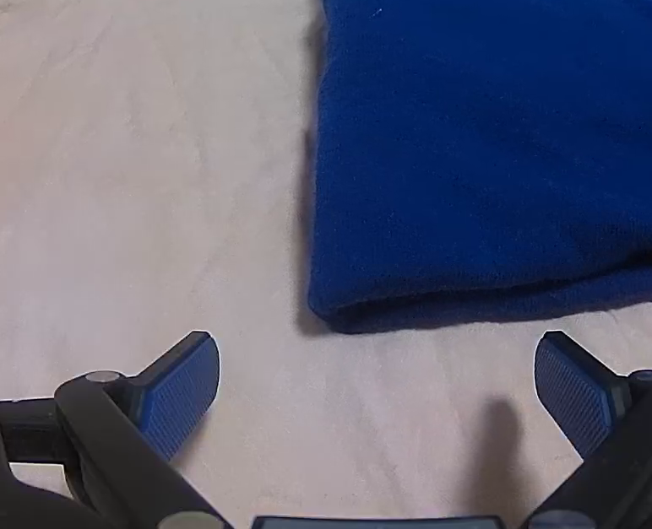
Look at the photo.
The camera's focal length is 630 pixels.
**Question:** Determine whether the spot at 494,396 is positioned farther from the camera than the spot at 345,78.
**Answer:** no

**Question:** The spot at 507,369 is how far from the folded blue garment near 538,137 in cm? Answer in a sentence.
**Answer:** The distance from the folded blue garment near 538,137 to the spot at 507,369 is 8.2 cm.

